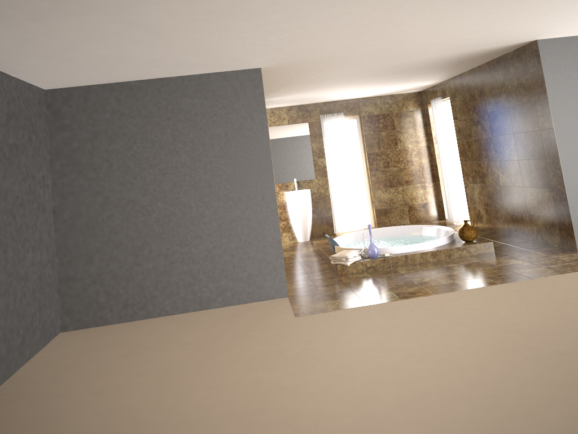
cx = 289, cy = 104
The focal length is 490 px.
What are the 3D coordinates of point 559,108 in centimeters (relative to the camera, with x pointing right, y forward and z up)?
(320, 578, -4)

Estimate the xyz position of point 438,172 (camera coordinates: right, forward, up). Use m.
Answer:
(2.84, 9.24, -1.29)

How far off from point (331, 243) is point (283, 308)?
2086mm

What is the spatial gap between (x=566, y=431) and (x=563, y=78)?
447cm

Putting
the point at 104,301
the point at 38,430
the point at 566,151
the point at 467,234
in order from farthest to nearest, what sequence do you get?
the point at 467,234 > the point at 566,151 > the point at 104,301 > the point at 38,430

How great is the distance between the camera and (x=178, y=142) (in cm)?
530

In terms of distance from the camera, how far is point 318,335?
3935 millimetres

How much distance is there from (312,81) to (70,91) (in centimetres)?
313

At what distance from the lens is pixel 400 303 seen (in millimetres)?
4491

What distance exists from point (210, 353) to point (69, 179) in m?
2.43

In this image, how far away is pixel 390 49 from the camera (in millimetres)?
5383

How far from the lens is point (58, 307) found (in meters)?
4.96

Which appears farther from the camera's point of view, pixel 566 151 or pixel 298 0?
pixel 566 151

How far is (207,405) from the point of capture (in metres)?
2.97

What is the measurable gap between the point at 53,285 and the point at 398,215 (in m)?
6.24

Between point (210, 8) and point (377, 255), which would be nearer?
point (210, 8)

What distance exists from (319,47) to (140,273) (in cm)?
298

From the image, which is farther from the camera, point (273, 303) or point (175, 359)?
point (273, 303)

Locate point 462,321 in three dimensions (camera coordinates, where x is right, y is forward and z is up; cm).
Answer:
(136, 384, -171)

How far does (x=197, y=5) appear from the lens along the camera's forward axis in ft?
10.6

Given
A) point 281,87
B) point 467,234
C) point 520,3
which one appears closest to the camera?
point 520,3

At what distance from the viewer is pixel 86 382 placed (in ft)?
11.7

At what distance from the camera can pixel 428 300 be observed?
449 cm
